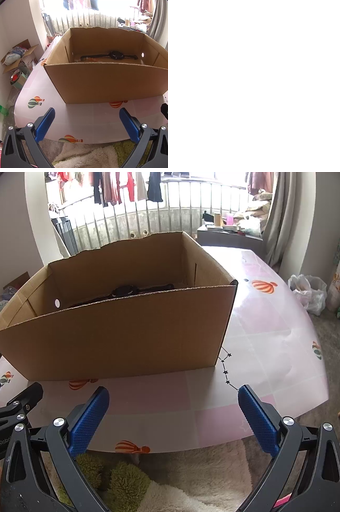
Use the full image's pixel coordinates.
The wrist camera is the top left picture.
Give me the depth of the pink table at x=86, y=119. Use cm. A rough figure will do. 15 centimetres
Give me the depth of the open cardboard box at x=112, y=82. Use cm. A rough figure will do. 11 centimetres
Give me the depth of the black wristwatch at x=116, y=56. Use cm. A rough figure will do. 26 centimetres
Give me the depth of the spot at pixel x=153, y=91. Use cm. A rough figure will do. 14 centimetres
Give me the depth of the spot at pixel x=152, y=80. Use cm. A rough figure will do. 11 centimetres
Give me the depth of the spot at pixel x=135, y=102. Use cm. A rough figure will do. 16 centimetres
